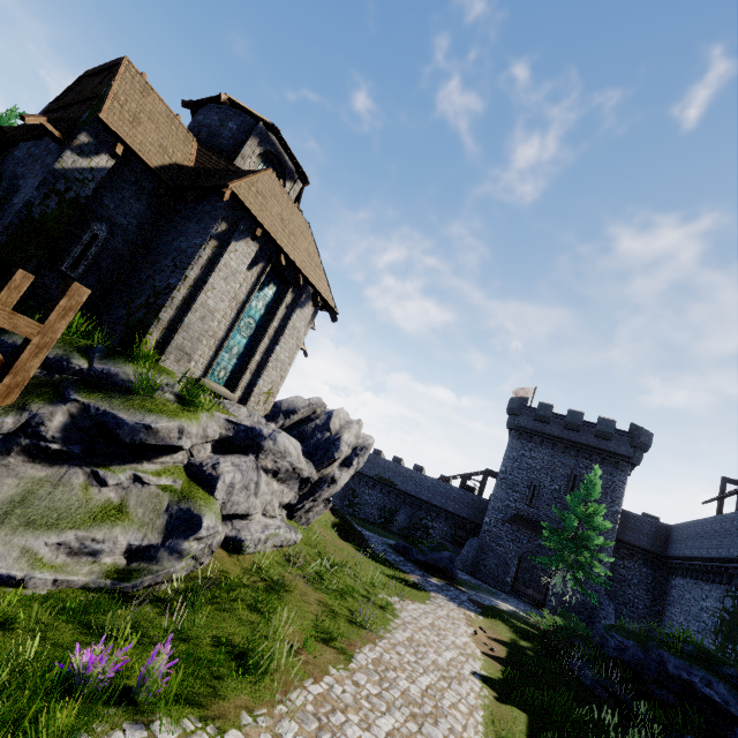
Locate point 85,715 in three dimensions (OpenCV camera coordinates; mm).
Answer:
(-3189, 3903, 4156)

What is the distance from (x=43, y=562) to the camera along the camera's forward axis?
639 centimetres

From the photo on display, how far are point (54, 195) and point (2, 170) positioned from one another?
2920mm

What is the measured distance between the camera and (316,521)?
1997 cm

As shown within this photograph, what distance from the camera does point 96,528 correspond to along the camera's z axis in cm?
709

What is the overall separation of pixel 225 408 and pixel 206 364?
1640 millimetres

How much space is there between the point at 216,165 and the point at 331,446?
12282 mm

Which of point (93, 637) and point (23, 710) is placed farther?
point (93, 637)

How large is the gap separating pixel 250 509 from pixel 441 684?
667cm

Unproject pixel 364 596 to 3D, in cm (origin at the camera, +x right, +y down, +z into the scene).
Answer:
(-14, 773, 1252)

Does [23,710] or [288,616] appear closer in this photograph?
[23,710]

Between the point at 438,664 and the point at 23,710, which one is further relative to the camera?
the point at 438,664

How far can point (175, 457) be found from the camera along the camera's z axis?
8.98 meters

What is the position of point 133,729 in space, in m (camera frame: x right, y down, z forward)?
(-2.89, 4.41, 4.52)

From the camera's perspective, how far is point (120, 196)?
11.7 metres

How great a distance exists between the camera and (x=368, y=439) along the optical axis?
58.6ft

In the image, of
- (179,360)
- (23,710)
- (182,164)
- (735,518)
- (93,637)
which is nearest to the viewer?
(23,710)

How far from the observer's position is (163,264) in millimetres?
11664

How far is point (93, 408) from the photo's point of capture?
7.59m

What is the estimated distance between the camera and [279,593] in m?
9.66

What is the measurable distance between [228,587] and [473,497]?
33773 mm

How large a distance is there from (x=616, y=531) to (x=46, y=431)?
3732 centimetres

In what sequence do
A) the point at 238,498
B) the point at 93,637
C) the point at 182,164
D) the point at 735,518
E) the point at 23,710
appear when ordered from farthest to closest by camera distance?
the point at 735,518, the point at 182,164, the point at 238,498, the point at 93,637, the point at 23,710
